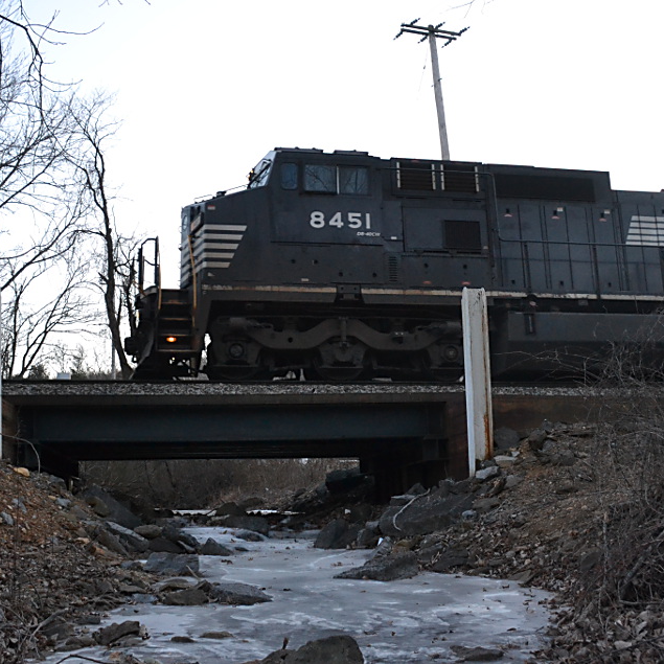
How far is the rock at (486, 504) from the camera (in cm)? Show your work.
Edges: (472, 505), (500, 503)
True size: about 29.6 cm
Apparent size = sqrt((500 - 472)^2 + (505 - 503)^2) = 28 px
Focal length: about 850 px
Distance = focal length * true size / apparent size = 850 * 29.6 / 28 = 898.6 cm
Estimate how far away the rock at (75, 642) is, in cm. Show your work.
Edges: (55, 648), (95, 641)
True size: about 22.3 cm
Apparent size = sqrt((95 - 55)^2 + (648 - 641)^2) = 41 px
Distance = focal length * true size / apparent size = 850 * 22.3 / 41 = 462.3 cm
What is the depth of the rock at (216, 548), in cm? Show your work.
Edges: (198, 549), (232, 552)
True size: about 38.7 cm
Apparent size = sqrt((232 - 198)^2 + (552 - 549)^2) = 34 px
Distance = focal length * true size / apparent size = 850 * 38.7 / 34 = 967.5 cm
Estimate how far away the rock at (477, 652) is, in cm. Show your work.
Edges: (451, 651), (504, 654)
True size: about 26.7 cm
Apparent size = sqrt((504 - 451)^2 + (654 - 651)^2) = 53 px
Distance = focal length * true size / apparent size = 850 * 26.7 / 53 = 428.2 cm
